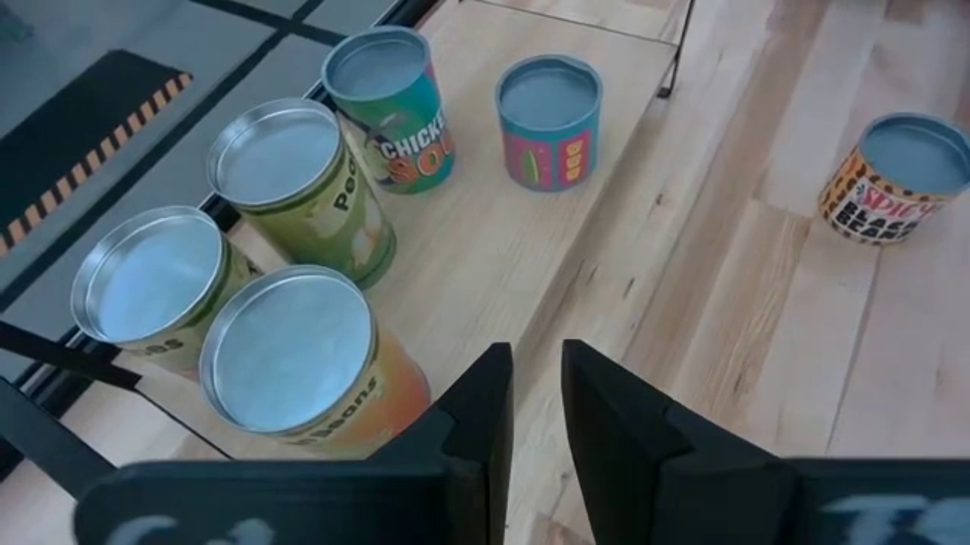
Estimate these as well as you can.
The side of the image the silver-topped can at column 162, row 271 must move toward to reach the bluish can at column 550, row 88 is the right.
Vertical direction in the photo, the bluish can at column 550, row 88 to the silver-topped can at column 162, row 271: down.
